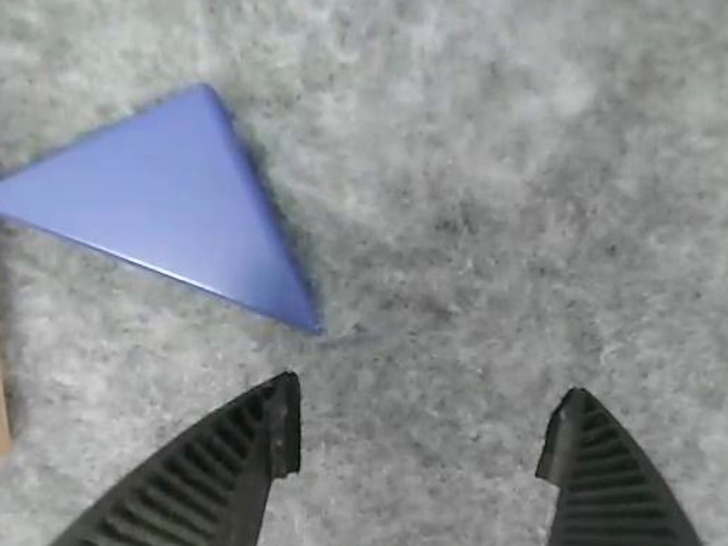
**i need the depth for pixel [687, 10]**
around 125 mm

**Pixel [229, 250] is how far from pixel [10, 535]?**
around 78 mm

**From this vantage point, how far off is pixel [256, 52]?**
around 120 mm

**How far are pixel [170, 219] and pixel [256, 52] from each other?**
around 35 mm

